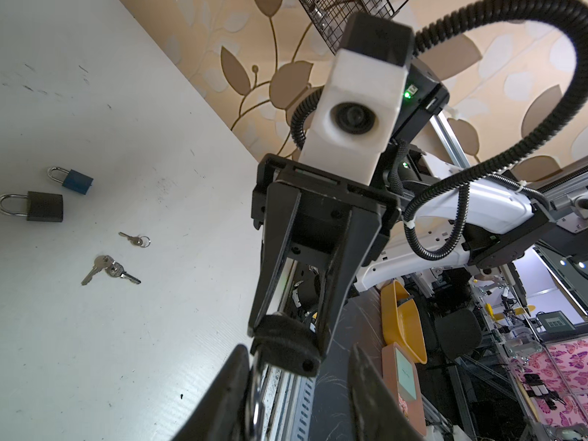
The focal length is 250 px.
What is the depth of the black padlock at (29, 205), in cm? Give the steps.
Real size ≈ 3.2 cm
Edge pixels: (28, 221), (30, 191)
Apparent size = √((30 - 28)² + (221 - 191)²) = 30 px
Depth = focal length · real size / apparent size = 250 · 3.2 / 30 = 26.7 cm
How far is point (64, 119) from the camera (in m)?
0.344
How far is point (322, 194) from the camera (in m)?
0.153
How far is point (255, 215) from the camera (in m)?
0.187
